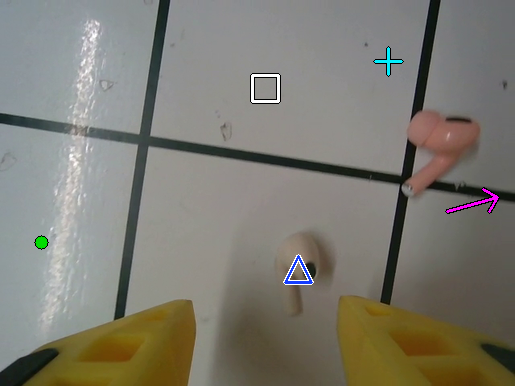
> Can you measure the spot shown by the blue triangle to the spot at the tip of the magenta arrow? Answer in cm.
8.3 cm
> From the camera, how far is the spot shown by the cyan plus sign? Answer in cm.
11.9 cm
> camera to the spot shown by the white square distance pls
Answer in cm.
11.9 cm
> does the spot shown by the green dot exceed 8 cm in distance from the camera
Yes
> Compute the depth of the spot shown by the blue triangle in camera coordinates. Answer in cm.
10.8 cm
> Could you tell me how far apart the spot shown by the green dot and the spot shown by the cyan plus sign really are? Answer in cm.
14.9 cm
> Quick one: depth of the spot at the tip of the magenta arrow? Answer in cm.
12.0 cm
